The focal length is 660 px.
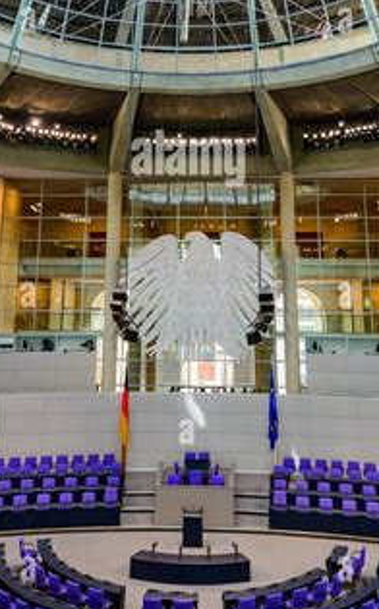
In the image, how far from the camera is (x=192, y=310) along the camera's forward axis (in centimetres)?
1323

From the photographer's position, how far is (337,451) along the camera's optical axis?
25657mm

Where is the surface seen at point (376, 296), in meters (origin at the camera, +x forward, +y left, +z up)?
(31.24, -8.77, 0.54)

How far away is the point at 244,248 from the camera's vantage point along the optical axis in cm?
1348

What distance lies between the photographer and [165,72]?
80.3 ft

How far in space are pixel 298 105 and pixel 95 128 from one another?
9.11 m

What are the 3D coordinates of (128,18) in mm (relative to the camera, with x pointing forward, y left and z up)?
(24105, 2368, 11122)

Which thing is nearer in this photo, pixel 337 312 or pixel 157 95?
pixel 157 95

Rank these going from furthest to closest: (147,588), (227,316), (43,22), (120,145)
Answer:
(120,145), (43,22), (147,588), (227,316)

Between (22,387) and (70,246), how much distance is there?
755 cm

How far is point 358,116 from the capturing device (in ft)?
89.8

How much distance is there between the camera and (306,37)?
24.2m

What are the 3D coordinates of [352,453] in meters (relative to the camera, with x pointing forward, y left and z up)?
(25.49, -6.05, -5.32)

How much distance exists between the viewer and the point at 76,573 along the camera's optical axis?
54.4ft

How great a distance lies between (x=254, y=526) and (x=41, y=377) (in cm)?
1064

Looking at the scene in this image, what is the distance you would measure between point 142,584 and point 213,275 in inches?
344

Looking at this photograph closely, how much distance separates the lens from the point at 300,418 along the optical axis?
25986mm

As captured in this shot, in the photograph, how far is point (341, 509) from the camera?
21.6 meters

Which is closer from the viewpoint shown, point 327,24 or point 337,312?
point 327,24

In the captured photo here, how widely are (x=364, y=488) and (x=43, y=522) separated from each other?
1039cm

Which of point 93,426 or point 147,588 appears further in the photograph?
point 93,426

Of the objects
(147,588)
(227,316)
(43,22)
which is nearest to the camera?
(227,316)

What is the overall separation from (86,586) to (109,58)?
18.1 metres
